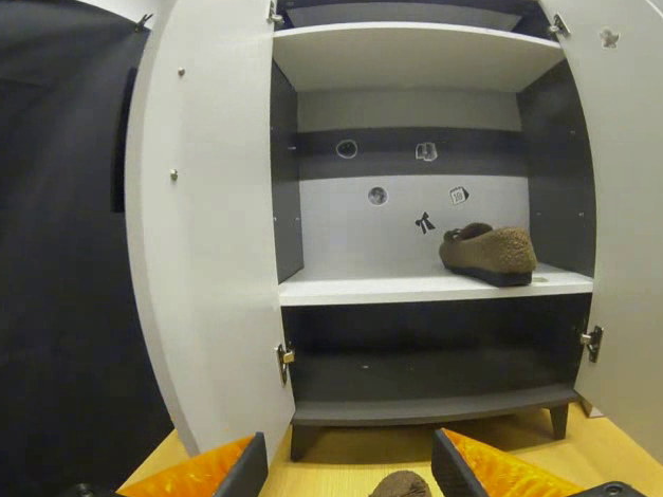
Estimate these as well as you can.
Give me the range from the camera to the shoe cabinet at (418, 54). Measure in cm. Spell it out.

forty-nine centimetres

How much distance lies between the surface at (259, 131) and the surface at (516, 261), point to point? Measure in cm. Spell it out.

thirty-five centimetres

Estimate the distance from the camera to the surface at (316, 207). Measure in cm. Spell it out.

sixty-five centimetres

